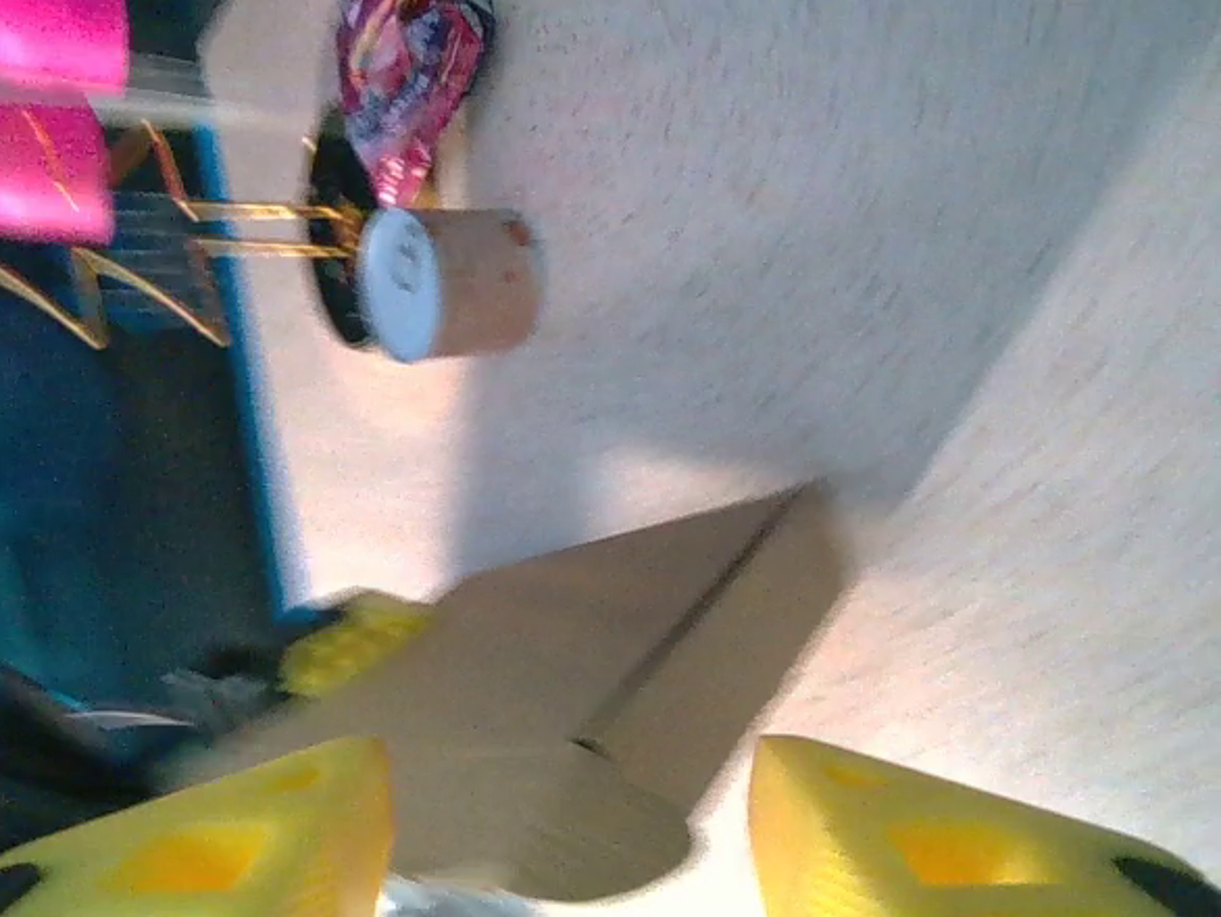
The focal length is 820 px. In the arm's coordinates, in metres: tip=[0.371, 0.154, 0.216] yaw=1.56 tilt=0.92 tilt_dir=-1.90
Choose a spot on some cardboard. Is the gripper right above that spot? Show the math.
Cardboard: at (580, 686)
Going straight down, the gripper lands at: (1164, 496)
Gap right in the picture ≈ -0.093 m
Gap up in the picture ≈ -0.049 m
Picture right, in the arm's axes = (cos(yaw), sin(yaw)) = (cos(1.56), sin(1.56)) = (0.011, 1.000)
Picture up, in the arm's axes = (-sin(yaw), cos(yaw)) = (-1.000, 0.011)
Move = gap right * picture right + gap up * picture up = -0.093 * (0.011, 1.000) + (-0.049) * (-1.000, 0.011) = (0.048, -0.094) m
New position = tip + move = (0.371, 0.154) + (0.048, -0.094) = (0.419, 0.060) m
Length of the move = sqrt(0.048^2 + (-0.094)^2) = 0.106 m
Lined up (within 0.02 m)? 0.106 >= 0.02, so no
